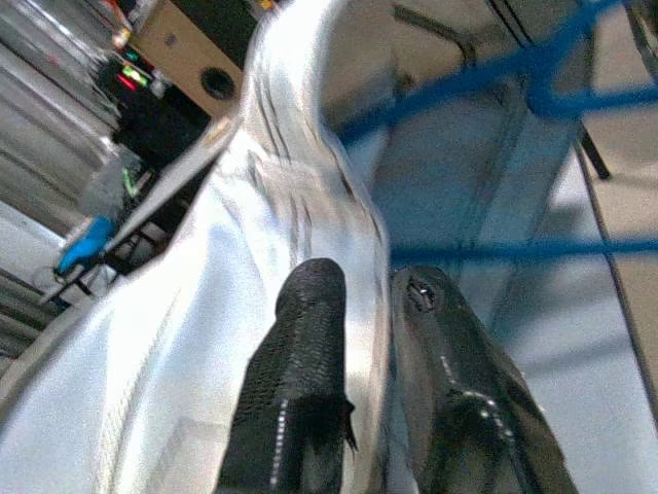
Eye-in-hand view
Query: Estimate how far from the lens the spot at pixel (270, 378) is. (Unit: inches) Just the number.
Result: 2.4
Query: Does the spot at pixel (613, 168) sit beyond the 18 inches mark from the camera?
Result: yes
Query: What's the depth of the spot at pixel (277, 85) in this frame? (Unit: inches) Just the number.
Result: 4.7
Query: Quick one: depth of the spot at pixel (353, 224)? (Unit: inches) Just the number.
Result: 4.7
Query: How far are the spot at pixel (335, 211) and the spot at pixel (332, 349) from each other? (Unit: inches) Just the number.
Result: 2.4
